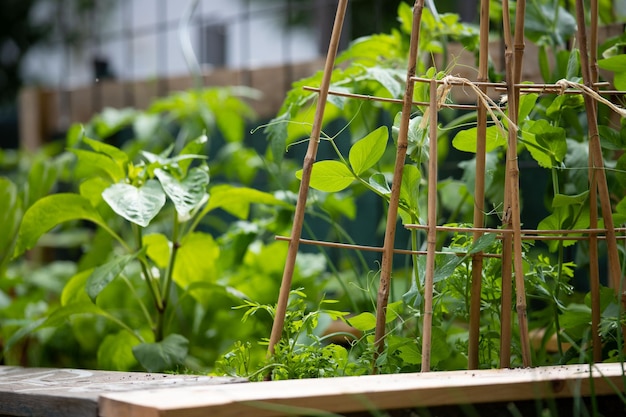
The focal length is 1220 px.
Checking: how far is the plant stem located at (150, 285) from my camera right now? Round it. Reply in plain English.

Maybe 2.1 m.

Which one is deeper in the image, the bamboo cane located at (430, 231) or the heart-shaped leaf located at (136, 201)? Reply in plain English.

The heart-shaped leaf, by depth.

